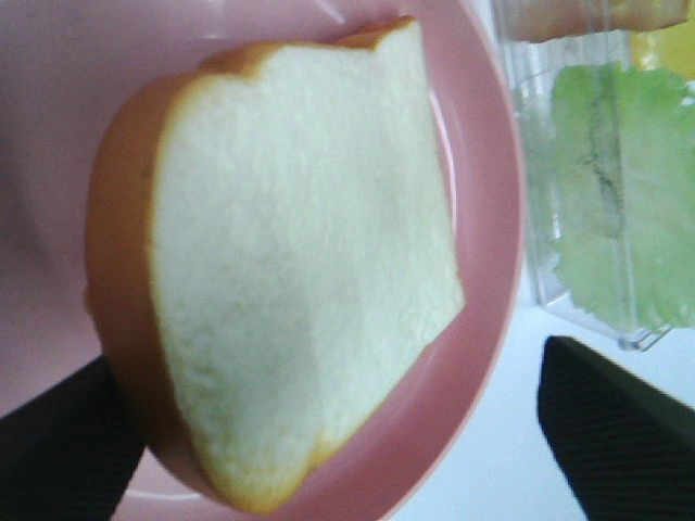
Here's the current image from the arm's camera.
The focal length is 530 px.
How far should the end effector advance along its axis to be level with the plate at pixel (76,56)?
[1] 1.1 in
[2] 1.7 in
2
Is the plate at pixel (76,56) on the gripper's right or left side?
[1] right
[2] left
2
